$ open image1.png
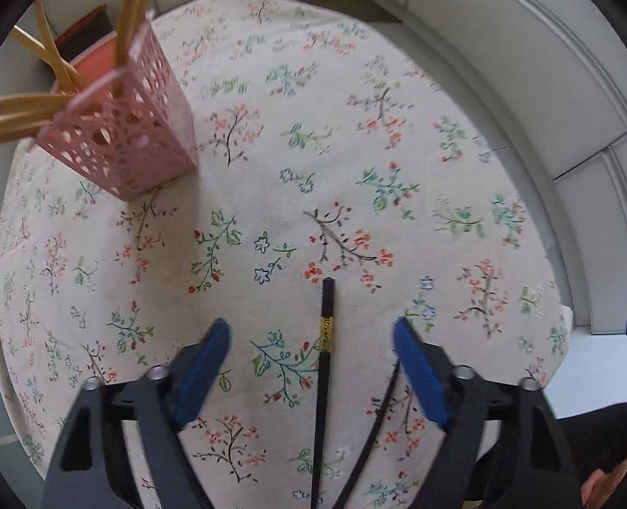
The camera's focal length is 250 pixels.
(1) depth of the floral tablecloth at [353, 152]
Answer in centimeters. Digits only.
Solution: 16.3
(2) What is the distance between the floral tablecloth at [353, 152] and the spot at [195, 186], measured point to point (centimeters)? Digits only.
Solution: 11.0
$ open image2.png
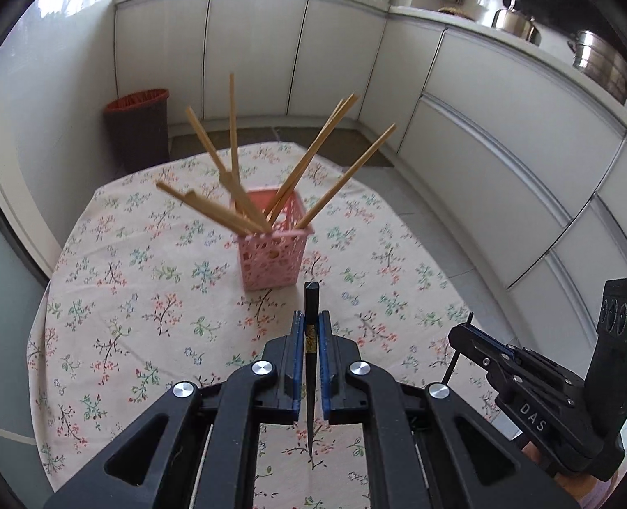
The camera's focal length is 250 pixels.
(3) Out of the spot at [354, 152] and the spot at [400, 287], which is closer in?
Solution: spot at [400, 287]
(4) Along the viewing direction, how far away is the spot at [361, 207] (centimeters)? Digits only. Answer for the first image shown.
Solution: 15.5
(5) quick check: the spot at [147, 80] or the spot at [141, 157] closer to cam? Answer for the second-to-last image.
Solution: spot at [147, 80]
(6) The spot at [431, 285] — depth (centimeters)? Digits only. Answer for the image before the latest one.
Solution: 14.8
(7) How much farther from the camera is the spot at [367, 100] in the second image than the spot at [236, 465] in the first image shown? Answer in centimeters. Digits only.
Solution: 99.8
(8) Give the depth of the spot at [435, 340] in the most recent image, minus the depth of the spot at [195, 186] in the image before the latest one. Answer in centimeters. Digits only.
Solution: 14.4
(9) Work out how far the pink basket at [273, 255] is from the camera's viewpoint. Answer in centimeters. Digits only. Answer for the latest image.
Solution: 25.4
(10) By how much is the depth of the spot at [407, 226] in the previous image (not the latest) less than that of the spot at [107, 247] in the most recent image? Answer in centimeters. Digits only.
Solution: 13.5
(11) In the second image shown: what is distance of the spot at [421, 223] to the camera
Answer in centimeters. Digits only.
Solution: 88.0
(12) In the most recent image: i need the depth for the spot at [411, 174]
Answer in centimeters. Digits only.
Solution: 101.0
